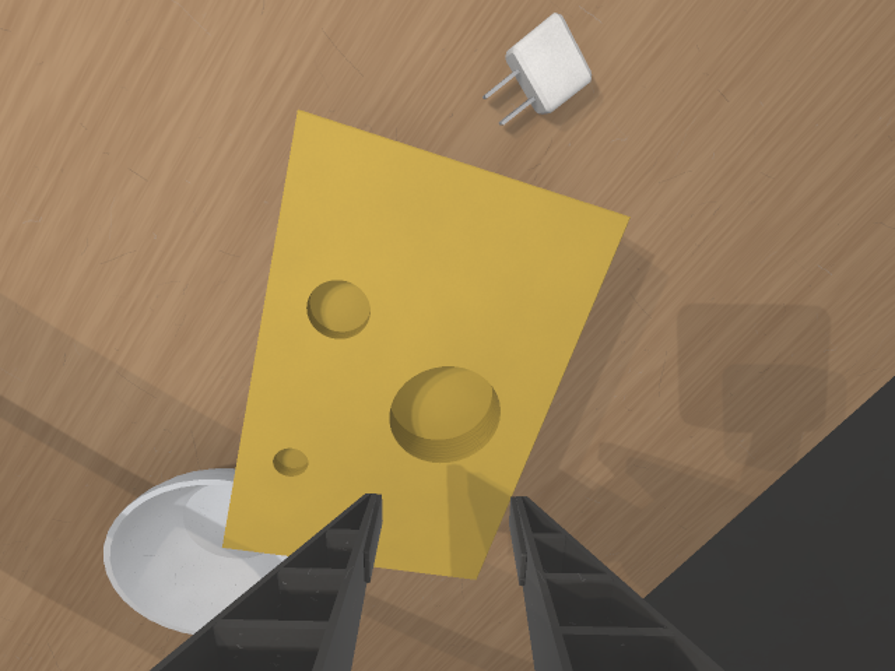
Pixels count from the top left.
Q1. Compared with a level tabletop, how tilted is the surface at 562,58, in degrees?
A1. about 0 degrees

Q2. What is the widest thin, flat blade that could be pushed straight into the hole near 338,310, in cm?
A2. about 2 cm

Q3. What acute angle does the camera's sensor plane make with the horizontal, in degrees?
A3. about 23 degrees

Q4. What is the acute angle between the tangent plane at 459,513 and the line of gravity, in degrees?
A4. about 90 degrees

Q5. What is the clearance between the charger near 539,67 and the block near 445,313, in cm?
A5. about 2 cm

